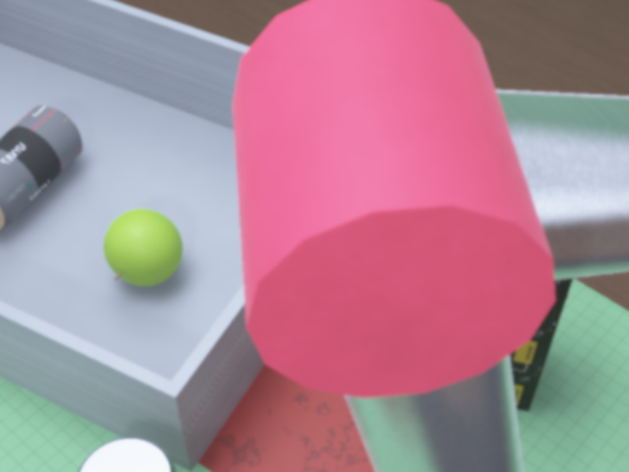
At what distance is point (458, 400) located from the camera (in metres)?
0.350

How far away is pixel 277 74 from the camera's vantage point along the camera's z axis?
298 millimetres

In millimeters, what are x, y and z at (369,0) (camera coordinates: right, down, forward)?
(18, -76, 305)

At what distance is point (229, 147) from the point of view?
3.509ft

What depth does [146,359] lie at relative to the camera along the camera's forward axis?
0.876m

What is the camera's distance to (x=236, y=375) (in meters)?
0.817

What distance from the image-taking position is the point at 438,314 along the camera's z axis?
279mm

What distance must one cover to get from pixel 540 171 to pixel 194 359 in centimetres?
47.8

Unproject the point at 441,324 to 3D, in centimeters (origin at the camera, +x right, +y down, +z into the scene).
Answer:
(3.9, 2.7, 28.3)

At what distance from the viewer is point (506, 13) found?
7.948ft

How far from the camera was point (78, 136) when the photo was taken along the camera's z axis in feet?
3.342

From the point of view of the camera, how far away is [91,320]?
90.7 centimetres

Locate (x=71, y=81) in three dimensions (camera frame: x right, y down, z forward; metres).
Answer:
(-0.293, -0.186, 1.148)
